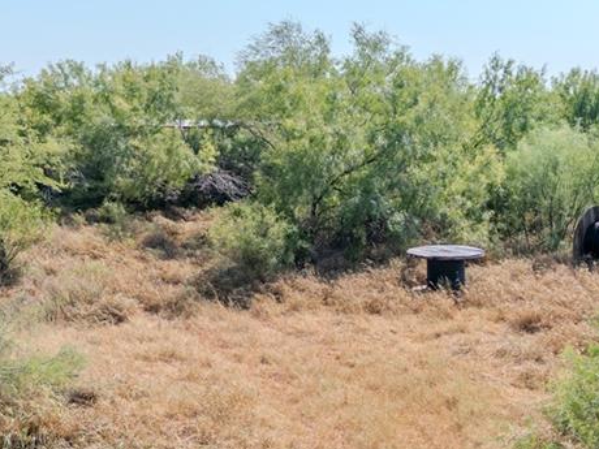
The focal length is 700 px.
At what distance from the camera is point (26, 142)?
9675mm

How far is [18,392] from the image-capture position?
5958 mm

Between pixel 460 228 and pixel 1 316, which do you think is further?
pixel 460 228

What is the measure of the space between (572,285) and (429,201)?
346 cm

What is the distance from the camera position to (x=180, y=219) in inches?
630

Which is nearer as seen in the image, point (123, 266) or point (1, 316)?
point (1, 316)

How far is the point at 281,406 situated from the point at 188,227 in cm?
874

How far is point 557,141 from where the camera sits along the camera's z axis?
12.7 metres

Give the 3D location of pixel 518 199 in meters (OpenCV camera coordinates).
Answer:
(4.24, -0.48, 13.09)

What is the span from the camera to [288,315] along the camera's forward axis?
9.66 metres

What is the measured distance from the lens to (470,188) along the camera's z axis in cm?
1305

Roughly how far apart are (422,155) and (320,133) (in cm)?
197

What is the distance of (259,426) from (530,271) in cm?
640

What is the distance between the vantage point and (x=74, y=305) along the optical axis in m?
10.0

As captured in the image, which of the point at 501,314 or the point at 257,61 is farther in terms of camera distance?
the point at 257,61

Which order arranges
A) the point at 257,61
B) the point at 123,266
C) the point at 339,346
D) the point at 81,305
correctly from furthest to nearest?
1. the point at 257,61
2. the point at 123,266
3. the point at 81,305
4. the point at 339,346

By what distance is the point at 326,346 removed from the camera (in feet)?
27.4

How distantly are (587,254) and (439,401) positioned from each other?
605 cm

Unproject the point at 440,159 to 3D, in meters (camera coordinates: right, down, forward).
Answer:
(2.63, -1.21, 12.80)

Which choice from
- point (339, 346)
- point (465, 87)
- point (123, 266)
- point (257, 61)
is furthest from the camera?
point (257, 61)

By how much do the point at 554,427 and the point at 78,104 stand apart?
1397 centimetres

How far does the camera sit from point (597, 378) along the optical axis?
417 cm

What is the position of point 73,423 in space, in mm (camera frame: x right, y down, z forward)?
(-1626, 1469, 5629)
